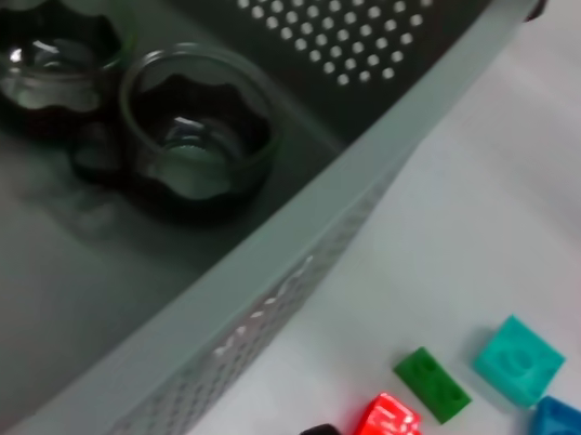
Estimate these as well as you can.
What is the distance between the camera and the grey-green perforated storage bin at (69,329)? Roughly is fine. 28 centimeters
